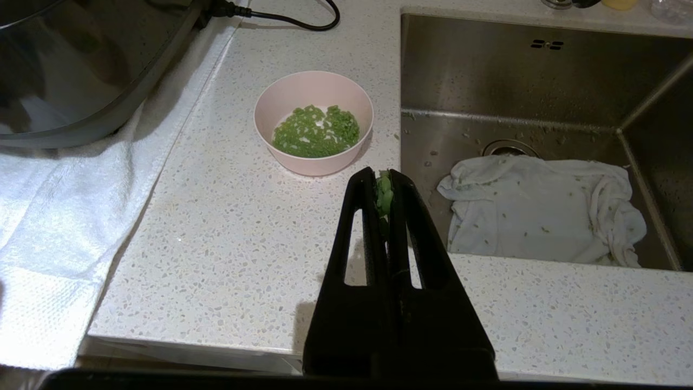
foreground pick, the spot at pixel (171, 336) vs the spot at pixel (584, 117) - The spot at pixel (171, 336)
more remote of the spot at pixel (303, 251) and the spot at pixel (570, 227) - The spot at pixel (570, 227)
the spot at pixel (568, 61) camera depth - 22.0 inches
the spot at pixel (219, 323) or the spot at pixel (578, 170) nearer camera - The spot at pixel (219, 323)
